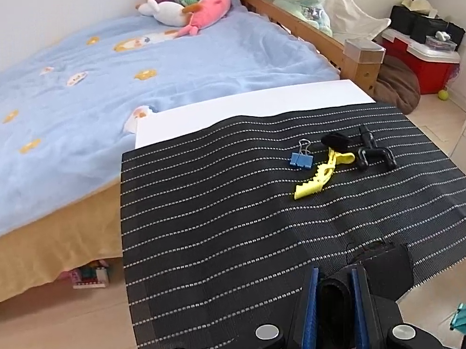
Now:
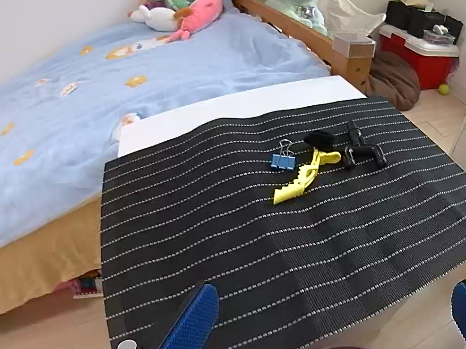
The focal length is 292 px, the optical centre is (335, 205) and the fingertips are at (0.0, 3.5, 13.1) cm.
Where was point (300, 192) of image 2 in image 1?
[318, 189]
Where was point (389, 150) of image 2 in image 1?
[398, 154]
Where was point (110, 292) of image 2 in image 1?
[132, 278]
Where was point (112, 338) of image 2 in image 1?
[135, 324]
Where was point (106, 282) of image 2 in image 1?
[126, 270]
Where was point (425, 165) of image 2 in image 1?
[431, 168]
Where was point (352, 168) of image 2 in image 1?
[365, 169]
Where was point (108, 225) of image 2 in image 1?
[129, 213]
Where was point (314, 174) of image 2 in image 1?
[331, 173]
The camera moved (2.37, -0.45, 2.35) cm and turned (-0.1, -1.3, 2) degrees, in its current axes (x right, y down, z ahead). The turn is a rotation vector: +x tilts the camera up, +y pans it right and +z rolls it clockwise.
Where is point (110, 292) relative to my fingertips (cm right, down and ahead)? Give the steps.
Same point in image 1: (132, 278)
Lens distortion: too large to triangulate
Depth ≈ 19.7 cm
Right of the camera ≈ -20.4 cm
Down from the camera ≈ 7.8 cm
From the fingertips = (right, down, depth) - fingertips = (-20.4, 7.8, 19.7) - (0.0, 3.5, 13.1) = (-20.4, 4.3, 6.6) cm
Would closing now pinch that exact spot? no
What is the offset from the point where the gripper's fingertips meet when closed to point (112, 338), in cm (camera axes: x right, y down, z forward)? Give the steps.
Same point in image 1: (135, 324)
Lens distortion: too large to triangulate
Depth ≈ 17.1 cm
Right of the camera ≈ -18.7 cm
Down from the camera ≈ 11.2 cm
From the fingertips = (right, down, depth) - fingertips = (-18.7, 11.2, 17.1) - (0.0, 3.5, 13.1) = (-18.7, 7.7, 4.0) cm
Would closing now pinch that exact spot? no
